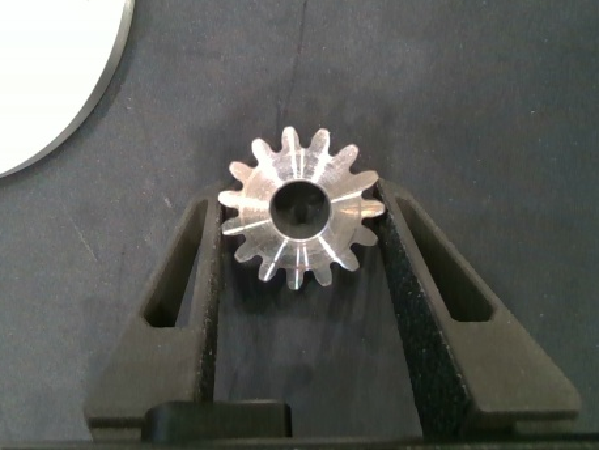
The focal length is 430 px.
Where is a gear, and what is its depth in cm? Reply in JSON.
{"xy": [301, 206], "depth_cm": 11.8}
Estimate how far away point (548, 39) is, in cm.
11.7
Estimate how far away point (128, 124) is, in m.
0.133
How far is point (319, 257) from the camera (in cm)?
11.1
